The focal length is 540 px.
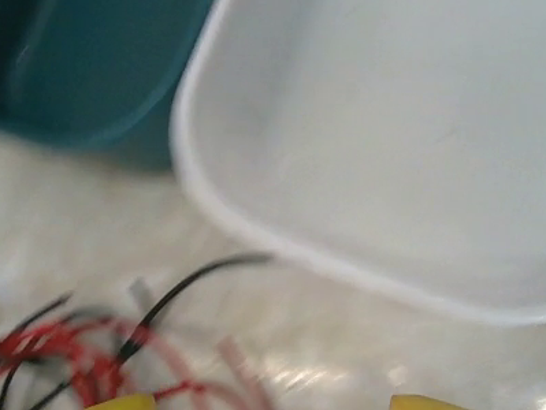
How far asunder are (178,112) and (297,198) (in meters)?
0.071

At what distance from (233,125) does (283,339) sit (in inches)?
3.68

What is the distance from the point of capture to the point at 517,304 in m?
0.149

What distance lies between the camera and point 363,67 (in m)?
0.249

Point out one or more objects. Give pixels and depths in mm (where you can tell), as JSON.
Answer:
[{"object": "blurred cables", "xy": [65, 336]}, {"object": "white bin", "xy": [448, 90], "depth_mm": 235}]

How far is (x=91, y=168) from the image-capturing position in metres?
0.282

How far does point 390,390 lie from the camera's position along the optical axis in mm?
212

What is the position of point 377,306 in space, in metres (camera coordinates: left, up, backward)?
(-0.043, -0.042, -0.222)

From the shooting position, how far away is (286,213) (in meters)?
0.241

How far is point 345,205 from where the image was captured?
235 mm

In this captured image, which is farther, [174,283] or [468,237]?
[174,283]

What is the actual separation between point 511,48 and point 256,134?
0.379 feet

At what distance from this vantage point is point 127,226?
26.6cm

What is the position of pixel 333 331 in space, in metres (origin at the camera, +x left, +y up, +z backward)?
(-0.025, -0.053, -0.225)

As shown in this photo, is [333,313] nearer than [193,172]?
No

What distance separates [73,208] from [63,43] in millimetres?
99

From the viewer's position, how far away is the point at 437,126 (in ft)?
0.761

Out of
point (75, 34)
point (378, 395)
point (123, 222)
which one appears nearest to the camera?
point (378, 395)
